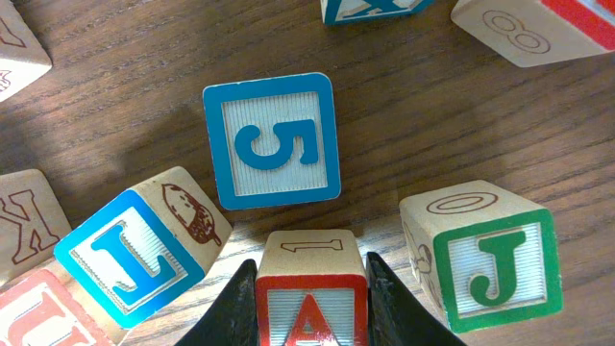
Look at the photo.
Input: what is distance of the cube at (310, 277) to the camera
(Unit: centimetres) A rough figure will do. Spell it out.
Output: Eight centimetres
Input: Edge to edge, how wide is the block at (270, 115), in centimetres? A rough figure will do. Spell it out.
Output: Three centimetres
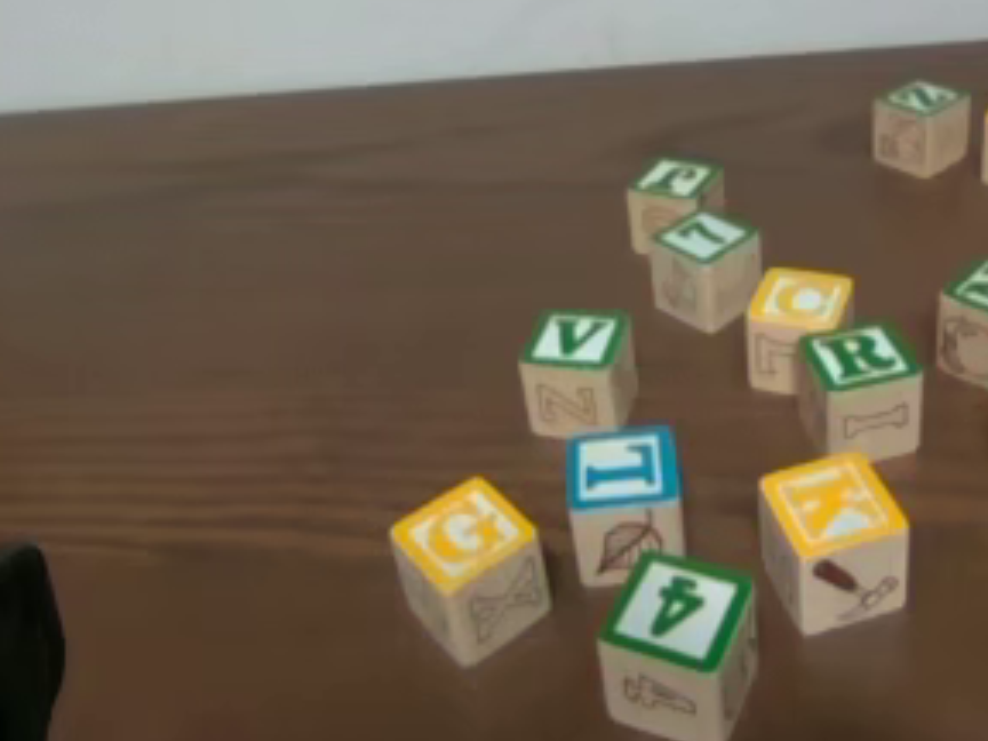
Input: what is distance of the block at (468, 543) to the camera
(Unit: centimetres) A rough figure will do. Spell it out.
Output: Twenty-nine centimetres
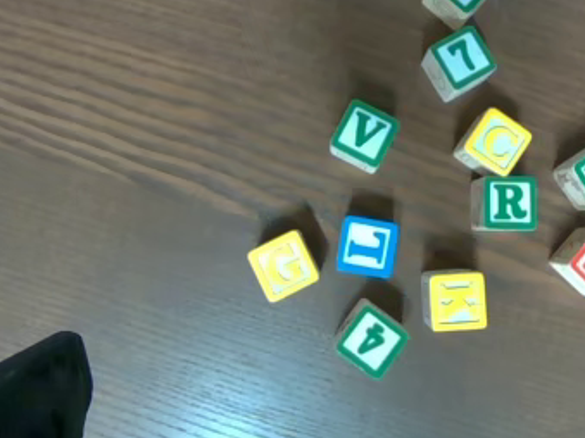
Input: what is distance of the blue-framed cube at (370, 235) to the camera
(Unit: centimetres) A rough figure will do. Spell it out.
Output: Thirty-one centimetres
